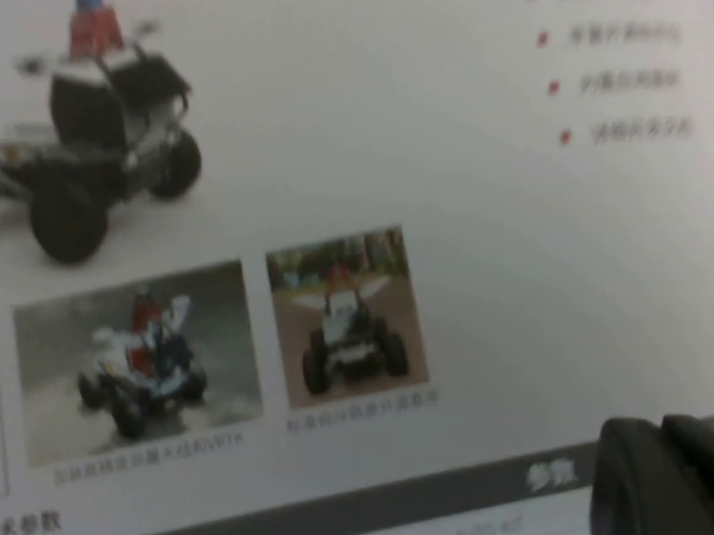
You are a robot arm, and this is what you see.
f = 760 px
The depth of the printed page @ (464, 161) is 6.3 in.
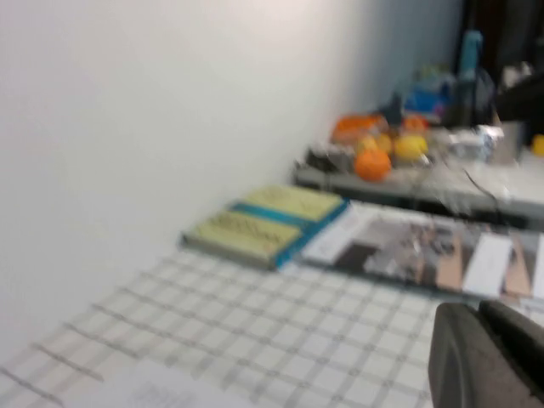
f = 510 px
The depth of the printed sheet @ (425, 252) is 32.8 in.
